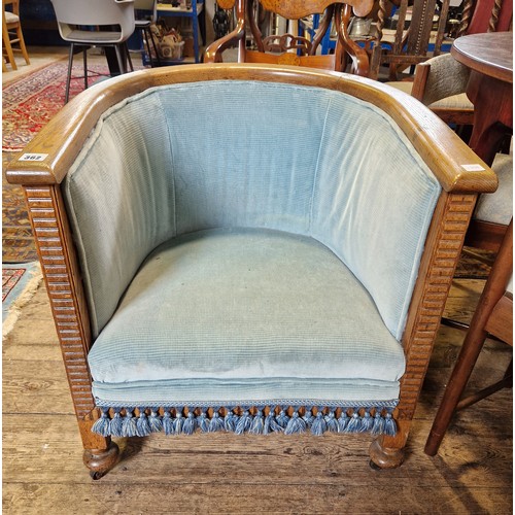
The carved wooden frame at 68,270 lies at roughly 105cm from the camera.
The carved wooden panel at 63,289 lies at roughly 106cm from the camera.
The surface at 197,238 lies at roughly 137cm from the camera.
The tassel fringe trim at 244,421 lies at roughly 120cm from the camera.
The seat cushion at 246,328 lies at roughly 113cm from the camera.
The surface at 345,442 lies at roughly 137cm from the camera.
